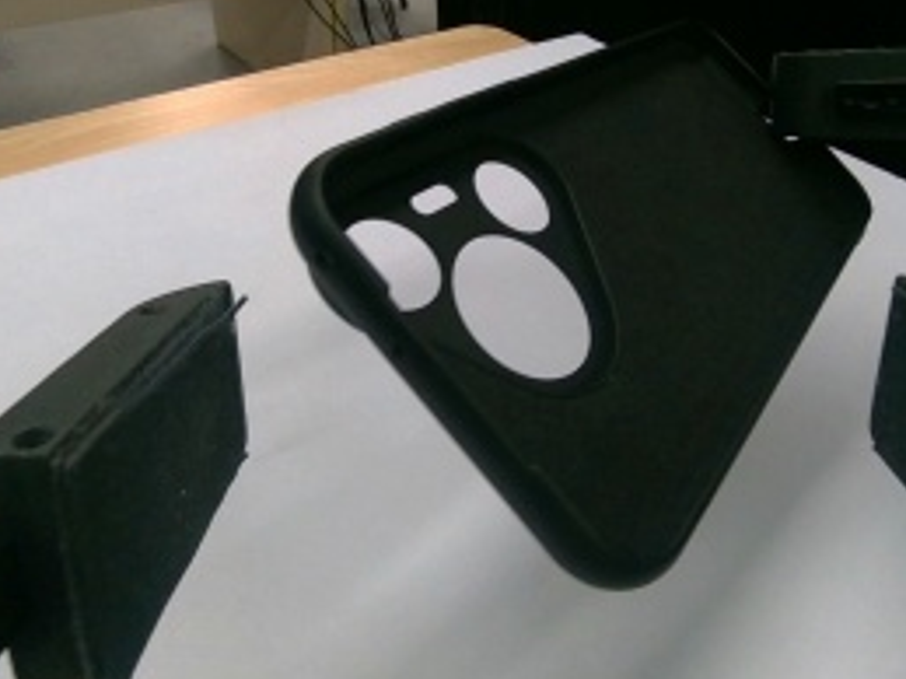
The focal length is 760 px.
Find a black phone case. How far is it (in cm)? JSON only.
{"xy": [704, 229], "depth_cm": 17.5}
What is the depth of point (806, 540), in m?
0.234
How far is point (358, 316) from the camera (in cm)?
11.1
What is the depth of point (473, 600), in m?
0.210
